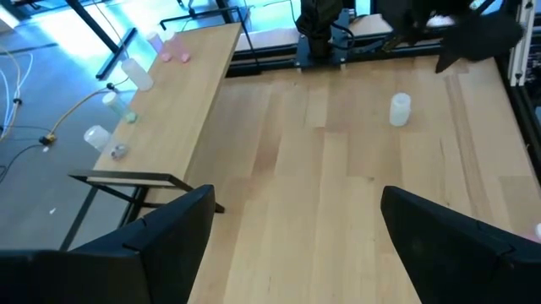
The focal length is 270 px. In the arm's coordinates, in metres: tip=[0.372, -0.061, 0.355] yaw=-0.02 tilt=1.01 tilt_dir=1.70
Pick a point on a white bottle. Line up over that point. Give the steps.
White bottle: pixel (401, 101)
Going straight down, the gripper lands: below the picture
Offset right in the picture ≈ 0.158 m
Offset up in the picture ≈ 0.315 m
Picture right, in the arm's axes = (cos(yaw), sin(yaw)) = (cos(-0.02), sin(-0.02)) = (1.000, -0.020)
Picture up, in the arm's axes = (-sin(yaw), cos(yaw)) = (0.020, 1.000)
Move = offset right · picture right + offset up · picture up = 0.158 · (1.000, -0.020) + 0.315 · (0.020, 1.000) = (0.164, 0.312) m
New position = tip + move = (0.372, -0.061) + (0.164, 0.312) = (0.536, 0.251) m
Distance to move = √(0.164² + 0.312²) = 0.352 m
Lined up before moving (within 0.02 m)? 0.352 ≥ 0.02, so no
